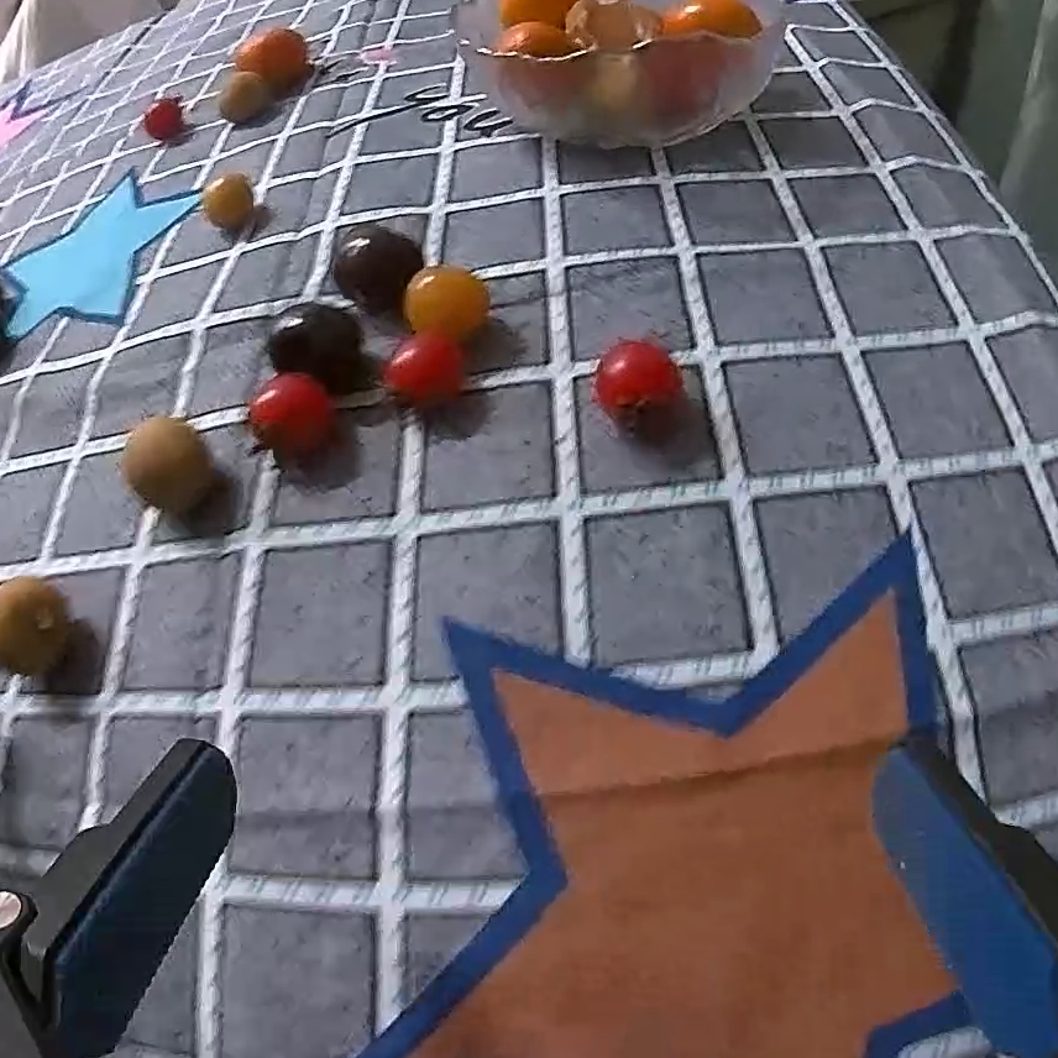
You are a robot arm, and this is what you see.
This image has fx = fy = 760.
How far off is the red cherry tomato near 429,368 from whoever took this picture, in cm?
18.9 cm from the camera.

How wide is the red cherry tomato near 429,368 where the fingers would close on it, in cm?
Probably around 2.1 cm.

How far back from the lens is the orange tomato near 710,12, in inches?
8.5 in or so.

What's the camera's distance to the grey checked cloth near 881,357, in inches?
Roughly 7.5 in.

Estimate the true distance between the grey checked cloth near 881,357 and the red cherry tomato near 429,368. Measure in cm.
It comes to 12.1 cm.

